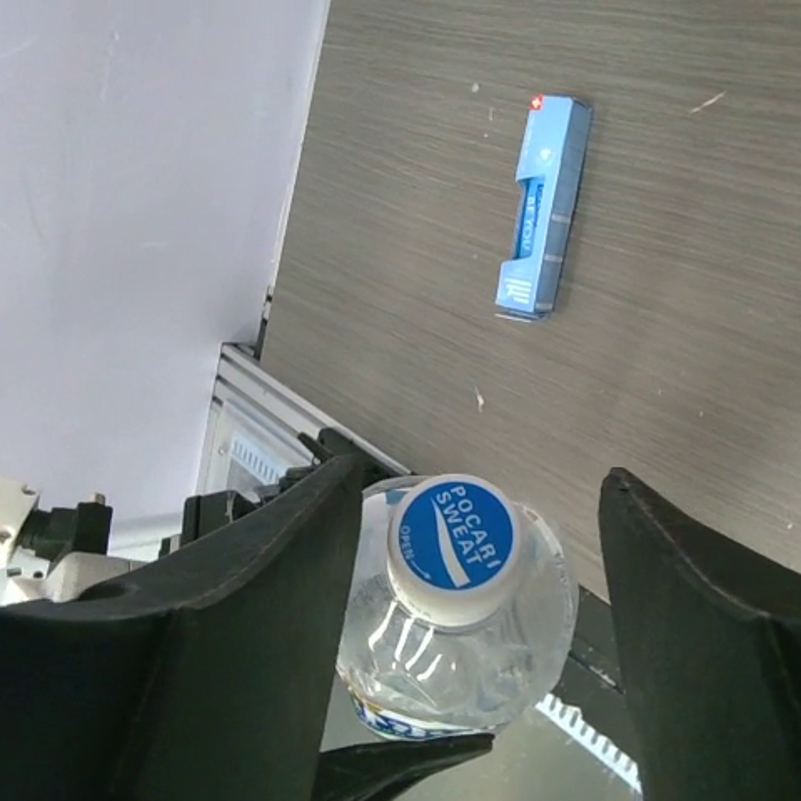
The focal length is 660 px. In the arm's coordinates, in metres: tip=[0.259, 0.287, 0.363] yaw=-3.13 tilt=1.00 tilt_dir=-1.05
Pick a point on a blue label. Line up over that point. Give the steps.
Blue label: at (456, 529)
Spot straight below the gripper: (477, 478)
Gap right in the picture ≈ 0.001 m
Gap up in the picture ≈ -0.010 m
Picture right, in the arm's axes = (cos(yaw), sin(yaw)) = (cos(-3.13), sin(-3.13)) = (-1.000, -0.012)
Picture up, in the arm's axes = (-sin(yaw), cos(yaw)) = (0.012, -1.000)
Move = gap right * picture right + gap up * picture up = 0.001 * (-1.000, -0.012) + (-0.010) * (0.012, -1.000) = (-0.001, 0.010) m
Target = tip + move = (0.259, 0.287) + (-0.001, 0.010) = (0.258, 0.297) m
Distance to move = sqrt((-0.001)^2 + 0.010^2) = 0.010 m
Already lined up (within 0.02 m)? 0.010 < 0.02, so yes
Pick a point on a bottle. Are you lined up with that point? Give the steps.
Bottle: at (459, 624)
Spot straight below the gripper: (477, 478)
Gap right in the picture ≈ 0.002 m
Gap up in the picture ≈ -0.031 m
Picture right, in the arm's axes = (cos(yaw), sin(yaw)) = (cos(-3.13), sin(-3.13)) = (-1.000, -0.012)
Picture up, in the arm's axes = (-sin(yaw), cos(yaw)) = (0.012, -1.000)
Move = gap right * picture right + gap up * picture up = 0.002 * (-1.000, -0.012) + (-0.031) * (0.012, -1.000) = (-0.002, 0.031) m
Target = tip + move = (0.259, 0.287) + (-0.002, 0.031) = (0.257, 0.318) m
Distance to move = sqrt((-0.002)^2 + 0.031^2) = 0.031 m
Lined up (within 0.02 m)? 0.031 >= 0.02, so no
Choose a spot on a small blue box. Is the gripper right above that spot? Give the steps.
Small blue box: at (559, 120)
Spot straight below the gripper: (477, 478)
Gap right in the picture ≈ -0.164 m (measured parallel to the ground, though from here the point appears right of the landing spot)
Gap up in the picture ≈ 0.207 m
Picture right, in the arm's axes = (cos(yaw), sin(yaw)) = (cos(-3.13), sin(-3.13)) = (-1.000, -0.012)
Picture up, in the arm's axes = (-sin(yaw), cos(yaw)) = (0.012, -1.000)
Move = gap right * picture right + gap up * picture up = -0.164 * (-1.000, -0.012) + 0.207 * (0.012, -1.000) = (0.166, -0.205) m
Target = tip + move = (0.259, 0.287) + (0.166, -0.205) = (0.425, 0.082) m
Distance to move = sqrt(0.166^2 + (-0.205)^2) = 0.264 m
Lined up (within 0.02 m)? 0.264 >= 0.02, so no
